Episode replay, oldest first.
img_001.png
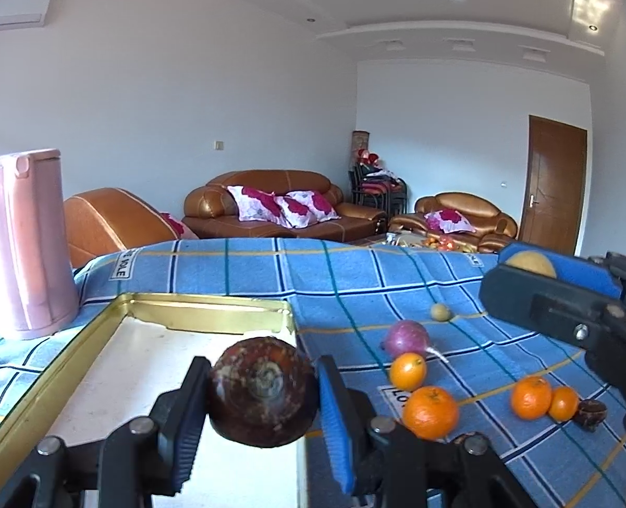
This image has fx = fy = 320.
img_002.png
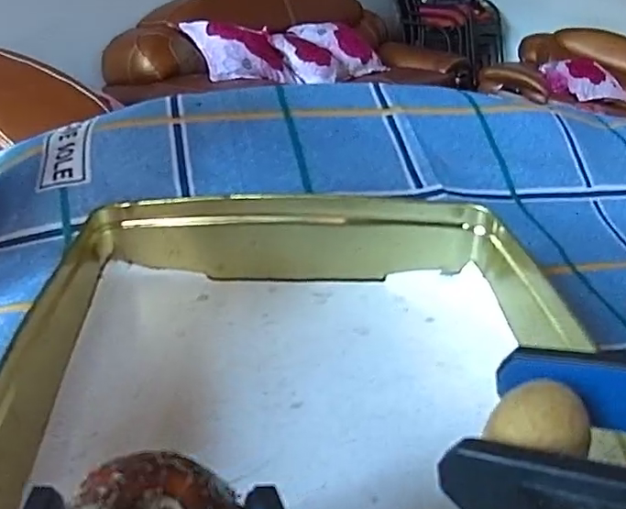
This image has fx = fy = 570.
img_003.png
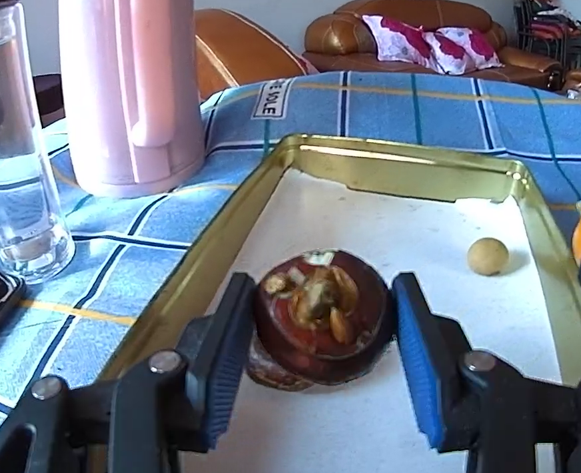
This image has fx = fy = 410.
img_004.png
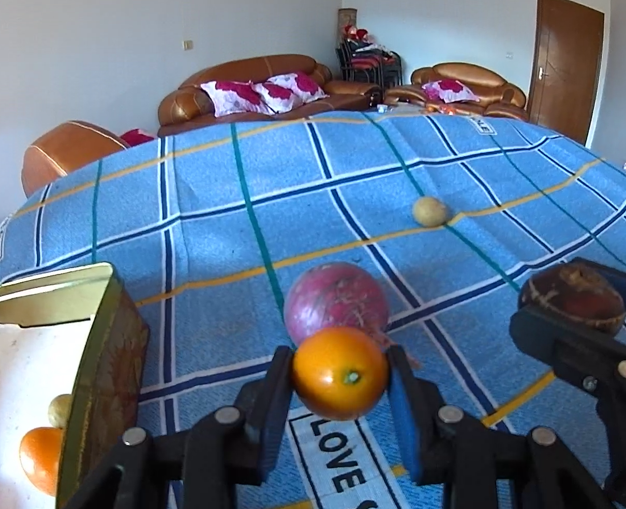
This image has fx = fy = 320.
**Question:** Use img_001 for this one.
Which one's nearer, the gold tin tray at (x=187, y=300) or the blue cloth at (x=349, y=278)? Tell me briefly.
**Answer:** the gold tin tray

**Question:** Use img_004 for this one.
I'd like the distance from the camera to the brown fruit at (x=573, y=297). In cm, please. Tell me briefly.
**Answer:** Roughly 8.2 centimetres.

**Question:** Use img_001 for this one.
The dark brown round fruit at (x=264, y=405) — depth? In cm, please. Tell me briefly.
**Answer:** About 9.4 centimetres.

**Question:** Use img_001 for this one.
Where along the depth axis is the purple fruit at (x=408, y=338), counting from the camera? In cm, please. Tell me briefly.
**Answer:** Somewhere near 30.5 centimetres.

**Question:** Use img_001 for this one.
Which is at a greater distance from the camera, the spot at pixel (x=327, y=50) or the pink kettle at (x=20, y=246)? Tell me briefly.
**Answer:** My answer is the spot at pixel (x=327, y=50).

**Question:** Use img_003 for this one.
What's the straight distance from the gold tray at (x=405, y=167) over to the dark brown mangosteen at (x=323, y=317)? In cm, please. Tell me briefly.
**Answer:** I'd say 23.6 centimetres.

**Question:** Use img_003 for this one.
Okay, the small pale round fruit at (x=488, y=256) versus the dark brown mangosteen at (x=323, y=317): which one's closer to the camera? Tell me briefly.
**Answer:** Pretty sure it's the dark brown mangosteen.

